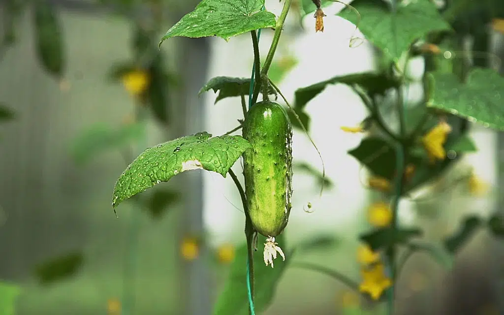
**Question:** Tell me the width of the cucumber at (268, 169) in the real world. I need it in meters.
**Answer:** Roughly 0.034 meters

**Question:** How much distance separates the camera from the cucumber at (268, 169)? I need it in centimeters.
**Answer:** Roughly 56.1 centimeters

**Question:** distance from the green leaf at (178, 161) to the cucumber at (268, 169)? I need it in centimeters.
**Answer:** Roughly 7.0 centimeters

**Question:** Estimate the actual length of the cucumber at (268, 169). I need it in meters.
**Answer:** Roughly 0.118 meters

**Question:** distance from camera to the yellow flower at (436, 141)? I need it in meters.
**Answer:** Roughly 0.833 meters

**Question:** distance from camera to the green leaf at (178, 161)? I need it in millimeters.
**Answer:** Roughly 527 millimeters

